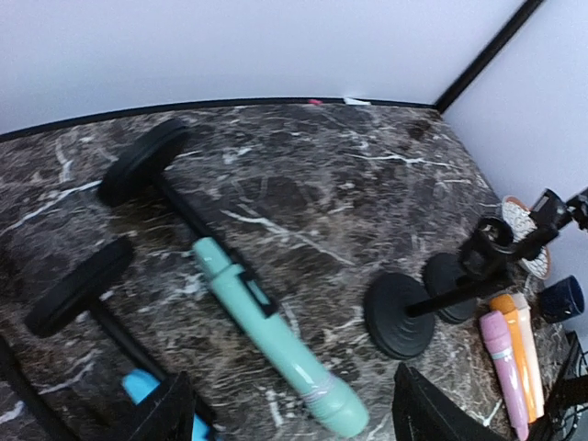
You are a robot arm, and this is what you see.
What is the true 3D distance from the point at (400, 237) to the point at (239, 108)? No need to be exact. around 30 centimetres
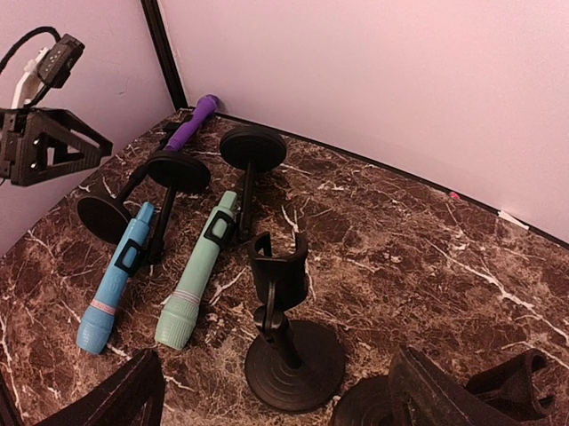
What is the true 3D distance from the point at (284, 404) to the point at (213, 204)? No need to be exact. around 33 centimetres
